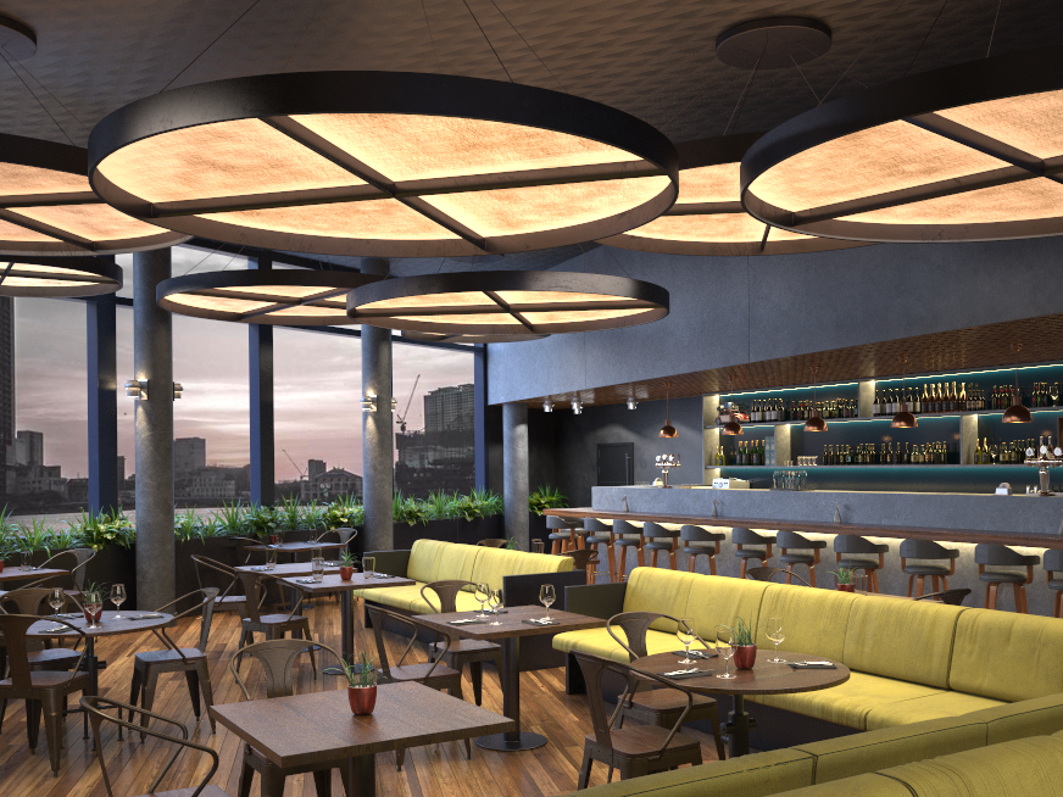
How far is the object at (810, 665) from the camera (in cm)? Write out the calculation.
Edges: (786, 664), (835, 665)
Actual span ≈ 22.8 cm
Span in the image = sqrt((835 - 786)^2 + (665 - 664)^2) = 49 px
Focal length ≈ 1080 px
Depth = focal length * actual span / span in the image = 1080 * 22.8 / 49 = 502.5 cm
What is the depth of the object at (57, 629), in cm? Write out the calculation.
Edges: (34, 629), (79, 629)
Actual span ≈ 27.3 cm
Span in the image = 79 - 34 = 45 px
Depth = focal length * actual span / span in the image = 1080 * 27.3 / 45 = 655.2 cm
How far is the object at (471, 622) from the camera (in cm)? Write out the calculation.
Edges: (449, 623), (487, 620)
Actual span ≈ 23.0 cm
Span in the image = sqrt((487 - 449)^2 + (623 - 620)^2) = 38 px
Depth = focal length * actual span / span in the image = 1080 * 23.0 / 38 = 653.7 cm
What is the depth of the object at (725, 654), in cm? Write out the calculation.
Edges: (724, 624), (724, 679)
Actual span ≈ 24.2 cm
Span in the image = 679 - 624 = 55 px
Depth = focal length * actual span / span in the image = 1080 * 24.2 / 55 = 475.2 cm
